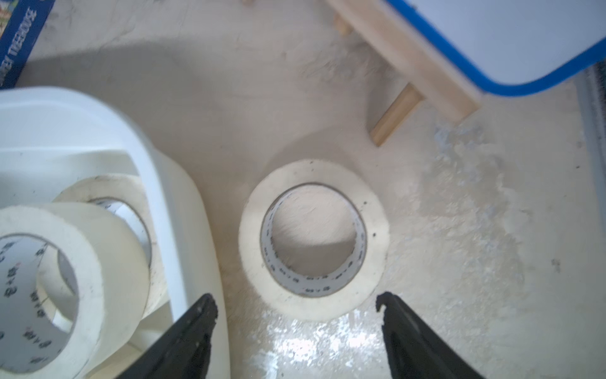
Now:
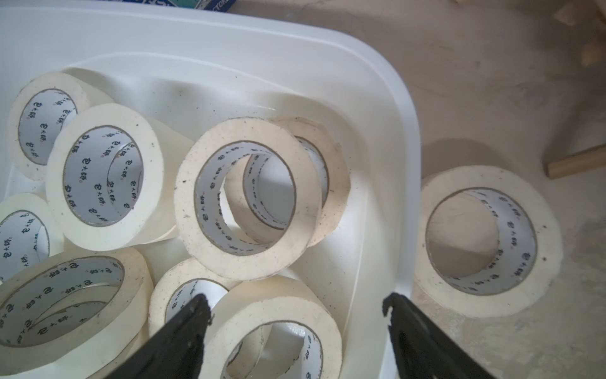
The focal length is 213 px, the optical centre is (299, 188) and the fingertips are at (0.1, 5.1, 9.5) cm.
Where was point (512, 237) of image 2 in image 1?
[355, 218]
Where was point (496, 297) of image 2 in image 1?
[344, 291]
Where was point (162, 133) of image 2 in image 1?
out of view
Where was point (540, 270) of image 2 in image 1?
[373, 247]
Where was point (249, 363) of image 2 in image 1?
out of view
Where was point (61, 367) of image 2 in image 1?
out of view
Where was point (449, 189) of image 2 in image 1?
[271, 197]
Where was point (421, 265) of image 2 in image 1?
[266, 287]
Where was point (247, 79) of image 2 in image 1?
[35, 152]
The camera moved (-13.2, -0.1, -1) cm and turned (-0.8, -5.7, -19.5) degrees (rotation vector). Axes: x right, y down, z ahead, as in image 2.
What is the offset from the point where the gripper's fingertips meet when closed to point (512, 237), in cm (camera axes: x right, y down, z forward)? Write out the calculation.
Match in image 1: (355, 218)
Lens distortion: small
Without the rotation = (355, 218) rotated by (0.8, 5.7, 19.5) degrees = (364, 237)
Parallax in x = 364 − 512 = -148 px
Pixels from centre = 364 − 299 = 65 px
Depth = (focal length × move right − pixels from centre × move ahead) / parallax = (213 × (-13.2) − 65 × (-1)) / (-148) = (-2811.6 − (-65)) / (-148) = -2746.6 / (-148) = 18.6 cm
Right of the camera ≈ 18.7 cm
Down from the camera ≈ 4.0 cm
Offset = (right, down, depth) − fingertips = (18.7, 4.0, 18.6) − (0.1, 5.1, 9.5) = (18.6, -1.1, 9.1) cm
Between the fingers? no
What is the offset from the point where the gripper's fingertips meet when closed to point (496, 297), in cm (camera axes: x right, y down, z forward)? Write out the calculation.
Match in image 1: (344, 291)
Lens distortion: small
Without the rotation = (344, 291) rotated by (0.8, 5.7, 19.5) degrees = (329, 302)
Parallax in x = 329 − 496 = -167 px
Pixels from centre = 329 − 299 = 30 px
Depth = (focal length × move right − pixels from centre × move ahead) / parallax = (213 × (-13.2) − 30 × (-1)) / (-167) = (-2811.6 − (-30)) / (-167) = -2781.6 / (-167) = 16.7 cm
Right of the camera ≈ 15.5 cm
Down from the camera ≈ 8.0 cm
Offset = (right, down, depth) − fingertips = (15.5, 8.0, 16.7) − (0.1, 5.1, 9.5) = (15.4, 2.9, 7.2) cm
Between the fingers? no
